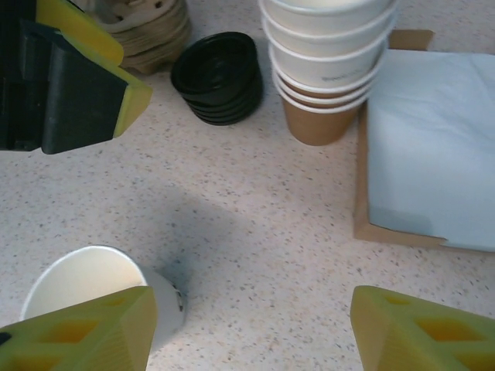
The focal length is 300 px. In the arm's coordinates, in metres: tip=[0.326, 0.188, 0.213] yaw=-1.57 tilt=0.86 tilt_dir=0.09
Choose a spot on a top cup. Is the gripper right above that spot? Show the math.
Top cup: at (313, 17)
Where the gripper would land: (276, 309)
Gap right in the picture ≈ 0.033 m
Gap up in the picture ≈ 0.149 m
Picture right, in the arm's axes = (cos(yaw), sin(yaw)) = (cos(-1.57), sin(-1.57)) = (0.001, -1.000)
Picture up, in the arm's axes = (-sin(yaw), cos(yaw)) = (1.000, 0.001)
Move = gap right · picture right + gap up · picture up = 0.033 · (0.001, -1.000) + 0.149 · (1.000, 0.001) = (0.149, -0.033) m
Goal = tip + move = (0.326, 0.188) + (0.149, -0.033) = (0.475, 0.155) m
Distance to move = √(0.149² + (-0.033)²) = 0.153 m
Lined up (within 0.02 m)? 0.153 ≥ 0.02, so no
